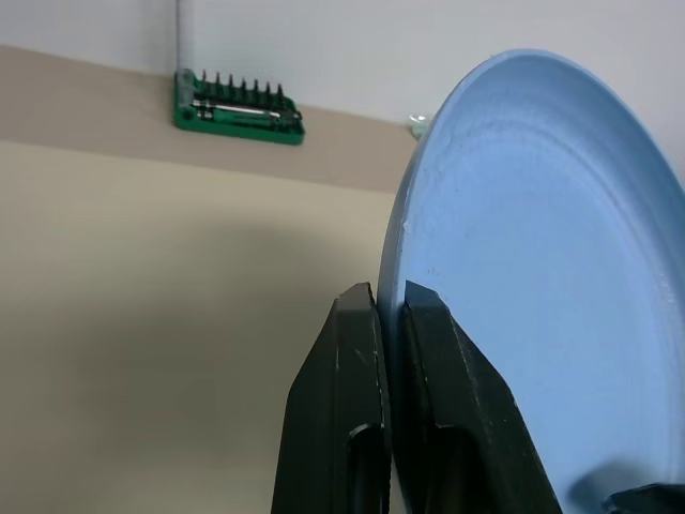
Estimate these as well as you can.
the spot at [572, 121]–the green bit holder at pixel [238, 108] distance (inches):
16.7
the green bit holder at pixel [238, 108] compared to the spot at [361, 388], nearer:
spot at [361, 388]
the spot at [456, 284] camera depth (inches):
4.9
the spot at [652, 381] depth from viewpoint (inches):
7.2
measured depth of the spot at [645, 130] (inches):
7.3
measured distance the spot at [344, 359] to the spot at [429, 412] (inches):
0.6
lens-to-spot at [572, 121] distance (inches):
6.8
